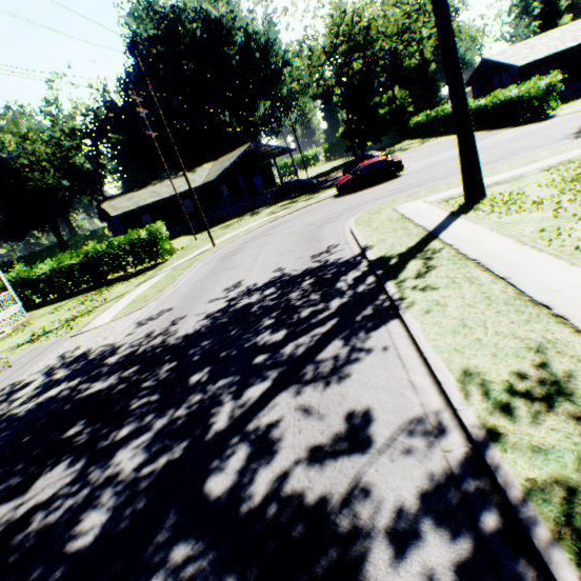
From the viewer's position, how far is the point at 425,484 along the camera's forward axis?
3.87 metres

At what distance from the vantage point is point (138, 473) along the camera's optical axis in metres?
5.34

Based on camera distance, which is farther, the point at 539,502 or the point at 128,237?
the point at 128,237

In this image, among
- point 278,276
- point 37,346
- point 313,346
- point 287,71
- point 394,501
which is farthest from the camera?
point 287,71

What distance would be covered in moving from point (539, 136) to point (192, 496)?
25.7m

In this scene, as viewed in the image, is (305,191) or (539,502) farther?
(305,191)

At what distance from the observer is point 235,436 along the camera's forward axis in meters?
5.44

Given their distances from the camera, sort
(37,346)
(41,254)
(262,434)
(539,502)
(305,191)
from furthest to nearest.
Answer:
(41,254) > (305,191) > (37,346) > (262,434) > (539,502)

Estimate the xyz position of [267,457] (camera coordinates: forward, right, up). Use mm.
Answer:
(4857, -334, -2366)

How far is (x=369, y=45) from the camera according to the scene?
126 ft

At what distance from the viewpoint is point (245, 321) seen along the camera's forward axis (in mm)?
9479

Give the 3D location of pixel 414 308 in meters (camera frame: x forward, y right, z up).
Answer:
(7.07, 2.52, -0.37)

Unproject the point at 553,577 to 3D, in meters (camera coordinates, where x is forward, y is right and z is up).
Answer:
(2.82, 2.05, -2.24)

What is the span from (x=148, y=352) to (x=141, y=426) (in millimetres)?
3562

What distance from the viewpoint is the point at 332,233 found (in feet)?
51.1

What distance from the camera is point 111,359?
1007 cm

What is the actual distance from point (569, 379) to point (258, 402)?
444 cm

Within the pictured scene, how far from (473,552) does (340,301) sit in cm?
594

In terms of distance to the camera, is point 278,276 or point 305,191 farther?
point 305,191

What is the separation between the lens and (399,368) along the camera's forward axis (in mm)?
5724

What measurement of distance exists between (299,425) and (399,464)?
1575 mm

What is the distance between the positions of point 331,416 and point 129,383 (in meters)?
5.53

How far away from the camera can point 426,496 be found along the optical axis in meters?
3.75
